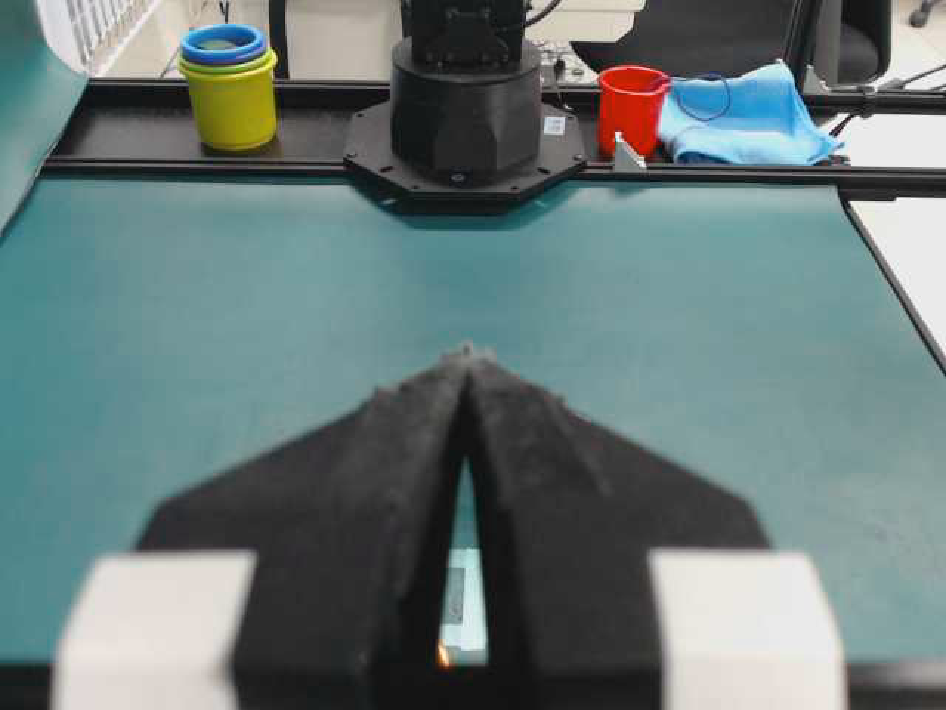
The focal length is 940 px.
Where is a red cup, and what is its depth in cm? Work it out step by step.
Pixel: (631, 107)
Edge pixels: (599, 110), (659, 110)
Apparent size = 659 - 599 = 60 px
Actual size ≈ 5.7 cm
Distance = focal length · actual size / apparent size = 940 · 5.7 / 60 = 89.3 cm
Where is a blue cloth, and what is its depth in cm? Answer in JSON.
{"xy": [744, 114], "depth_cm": 95.8}
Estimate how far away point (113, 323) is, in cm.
64.4
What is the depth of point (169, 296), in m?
0.676
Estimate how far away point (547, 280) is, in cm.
70.7
